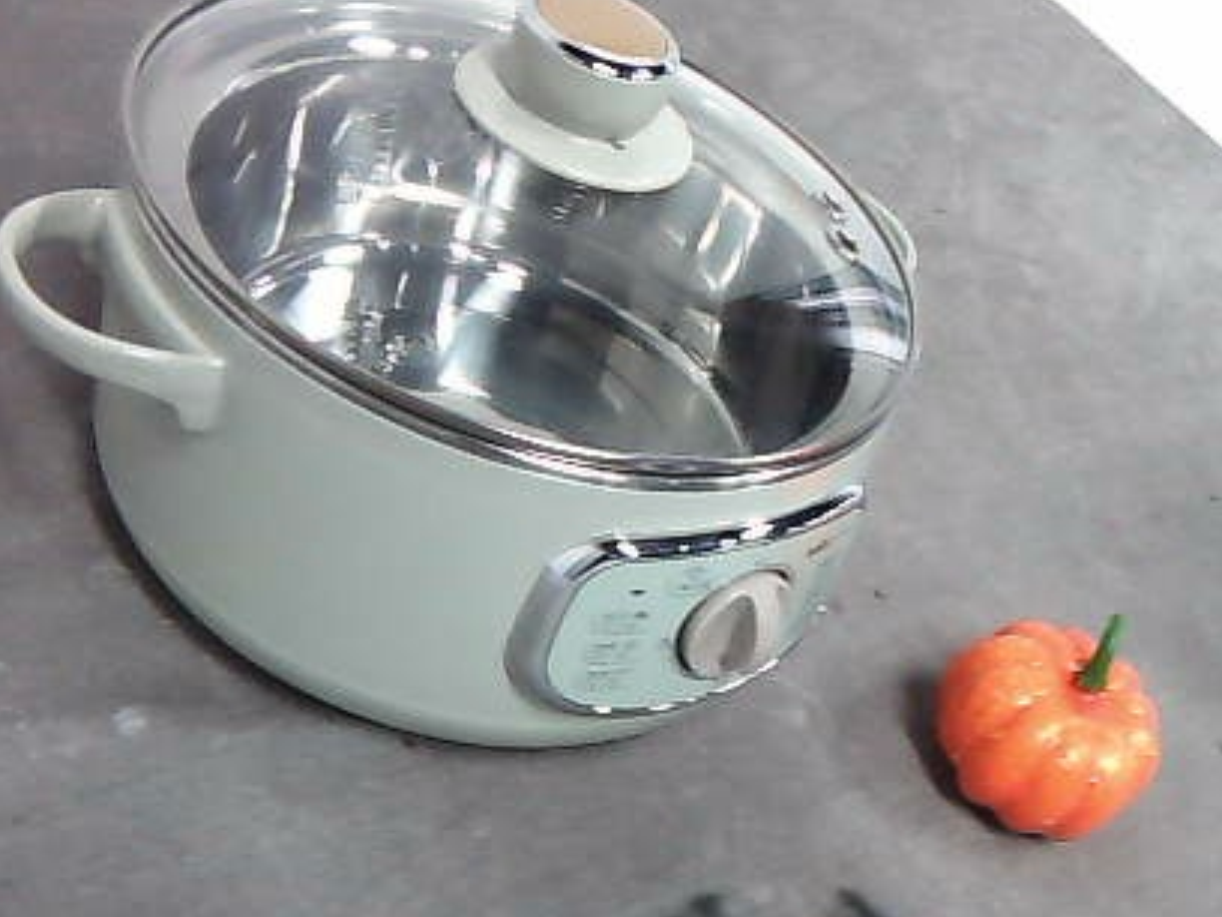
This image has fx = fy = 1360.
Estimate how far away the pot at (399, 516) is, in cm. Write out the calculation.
Real span ~ 24.2 cm
Edge pixels: (125, 82), (807, 621)
Apparent span = sqrt((807 - 125)**2 + (621 - 82)**2) = 869 px
Depth = focal length * real span / apparent span = 1360 * 24.2 / 869 = 37.9 cm
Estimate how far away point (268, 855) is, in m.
0.394
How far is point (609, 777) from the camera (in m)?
0.457
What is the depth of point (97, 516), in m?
0.449
